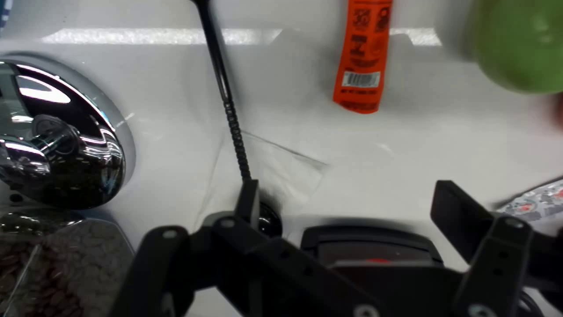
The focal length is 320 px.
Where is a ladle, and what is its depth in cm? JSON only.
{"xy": [227, 101], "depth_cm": 22.3}
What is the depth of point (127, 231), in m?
0.314
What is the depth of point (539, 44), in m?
0.140
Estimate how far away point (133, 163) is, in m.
0.266
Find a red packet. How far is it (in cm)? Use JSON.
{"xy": [362, 57], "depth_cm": 19.1}
